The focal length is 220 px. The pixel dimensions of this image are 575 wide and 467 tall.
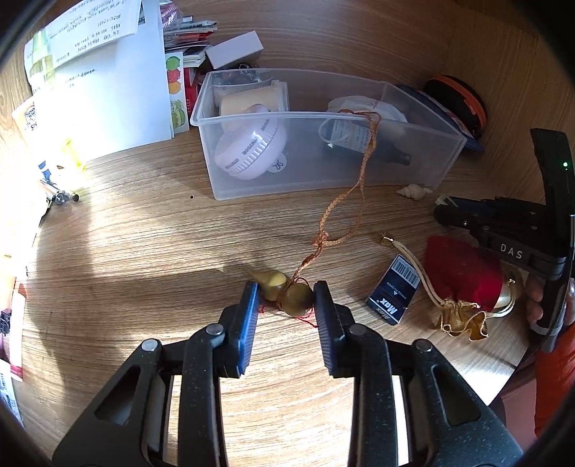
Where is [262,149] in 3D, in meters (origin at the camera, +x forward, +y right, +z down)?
(0.143, -0.017, -0.057)

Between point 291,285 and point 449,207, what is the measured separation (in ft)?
0.567

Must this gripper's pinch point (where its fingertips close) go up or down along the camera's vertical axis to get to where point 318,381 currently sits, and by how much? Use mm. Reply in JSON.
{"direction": "down", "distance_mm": 46}

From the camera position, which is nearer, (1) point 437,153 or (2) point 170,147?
(1) point 437,153

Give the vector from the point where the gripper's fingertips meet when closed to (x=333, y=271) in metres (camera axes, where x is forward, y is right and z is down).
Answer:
(0.014, 0.031, -0.009)

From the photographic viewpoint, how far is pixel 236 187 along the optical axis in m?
0.166

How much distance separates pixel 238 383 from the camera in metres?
0.096

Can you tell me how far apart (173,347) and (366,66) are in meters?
0.487

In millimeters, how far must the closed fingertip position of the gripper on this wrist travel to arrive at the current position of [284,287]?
13

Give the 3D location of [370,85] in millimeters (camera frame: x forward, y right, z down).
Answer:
(250, 119, -213)

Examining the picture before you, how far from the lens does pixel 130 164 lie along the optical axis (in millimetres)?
196

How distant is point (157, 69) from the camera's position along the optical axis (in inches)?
6.21

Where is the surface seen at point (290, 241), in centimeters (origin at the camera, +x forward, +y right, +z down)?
(15.6, 0.2, 0.6)

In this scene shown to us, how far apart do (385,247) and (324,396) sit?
0.117m

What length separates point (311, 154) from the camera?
0.512 feet

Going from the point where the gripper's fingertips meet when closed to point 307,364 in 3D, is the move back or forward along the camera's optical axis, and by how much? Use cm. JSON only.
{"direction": "back", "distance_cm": 2.4}

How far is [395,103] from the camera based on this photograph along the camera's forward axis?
0.250 metres

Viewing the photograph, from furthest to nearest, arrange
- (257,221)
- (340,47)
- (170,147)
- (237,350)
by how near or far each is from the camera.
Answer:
1. (340,47)
2. (170,147)
3. (257,221)
4. (237,350)

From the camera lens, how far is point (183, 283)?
0.128 m

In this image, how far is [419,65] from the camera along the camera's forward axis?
1.032 feet

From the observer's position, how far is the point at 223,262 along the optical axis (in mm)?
140

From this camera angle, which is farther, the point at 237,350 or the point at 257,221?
the point at 257,221

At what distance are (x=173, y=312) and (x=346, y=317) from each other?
99 mm

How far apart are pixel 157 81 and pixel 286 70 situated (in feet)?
0.502

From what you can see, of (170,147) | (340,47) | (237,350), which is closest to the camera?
(237,350)

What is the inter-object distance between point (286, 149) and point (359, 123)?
0.056 meters
